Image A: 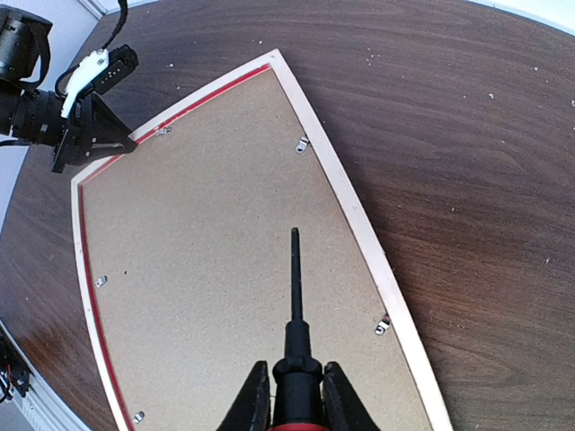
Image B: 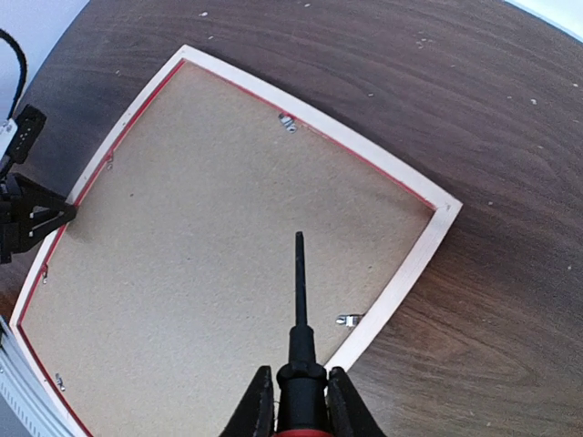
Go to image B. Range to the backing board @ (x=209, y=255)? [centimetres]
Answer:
25.5
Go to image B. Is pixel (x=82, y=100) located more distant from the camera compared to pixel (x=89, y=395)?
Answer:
yep
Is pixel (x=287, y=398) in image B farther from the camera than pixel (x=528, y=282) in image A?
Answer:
nope
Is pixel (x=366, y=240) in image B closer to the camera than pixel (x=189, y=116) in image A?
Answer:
yep
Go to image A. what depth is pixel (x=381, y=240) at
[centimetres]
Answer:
25.3
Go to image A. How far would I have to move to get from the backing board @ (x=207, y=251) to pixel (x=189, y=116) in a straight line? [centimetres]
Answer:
16.6
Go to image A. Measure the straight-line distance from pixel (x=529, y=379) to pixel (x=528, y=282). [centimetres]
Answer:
9.0
